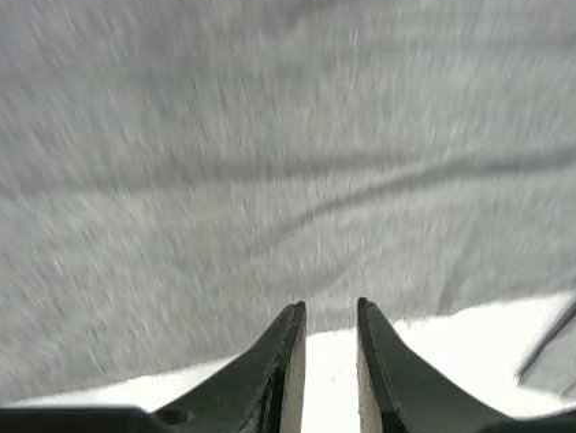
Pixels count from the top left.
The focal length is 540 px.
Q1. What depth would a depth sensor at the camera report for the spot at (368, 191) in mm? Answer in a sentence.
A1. I'd estimate 246 mm.

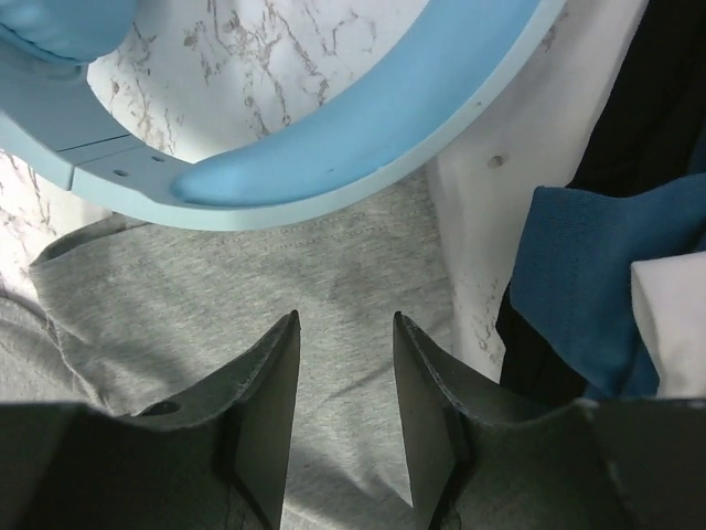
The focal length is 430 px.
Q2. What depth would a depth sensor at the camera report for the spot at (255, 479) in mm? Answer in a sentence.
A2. I'd estimate 80 mm.

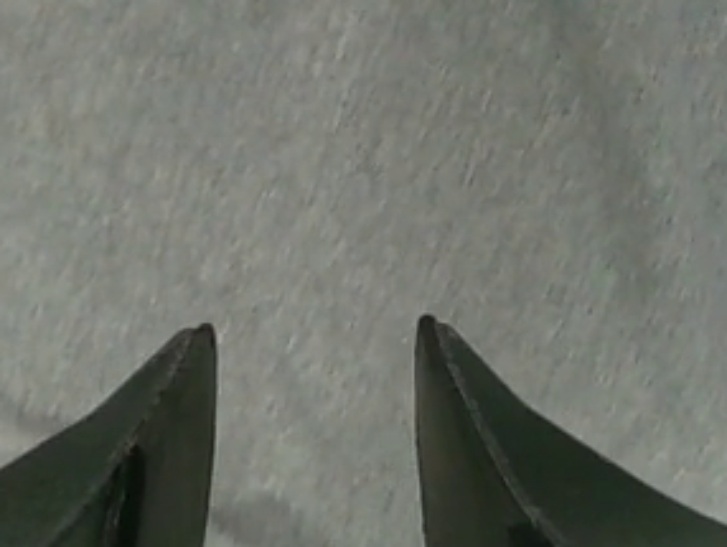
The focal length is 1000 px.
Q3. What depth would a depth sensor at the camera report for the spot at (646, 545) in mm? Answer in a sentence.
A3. I'd estimate 75 mm.

